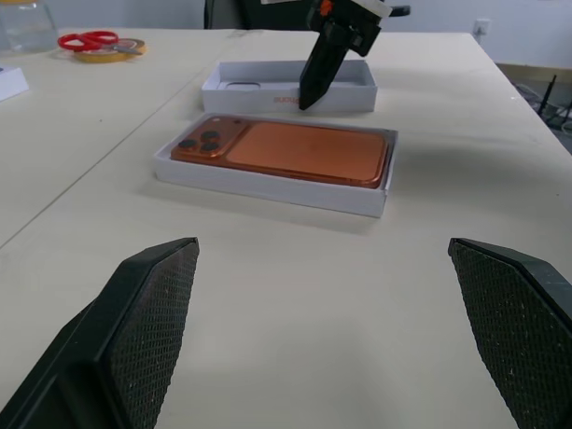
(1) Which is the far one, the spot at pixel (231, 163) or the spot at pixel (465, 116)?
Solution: The spot at pixel (465, 116)
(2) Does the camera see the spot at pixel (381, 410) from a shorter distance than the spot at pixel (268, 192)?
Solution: Yes
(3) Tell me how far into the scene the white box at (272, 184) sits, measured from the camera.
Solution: 25.2 centimeters
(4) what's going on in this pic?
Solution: an orange phone lies camera side up in an open white box on a pale table, with another white box behind it and black gripper parts around.
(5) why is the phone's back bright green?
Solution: it's not green, it's orange
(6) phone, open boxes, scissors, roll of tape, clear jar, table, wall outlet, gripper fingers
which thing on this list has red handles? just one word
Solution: scissors
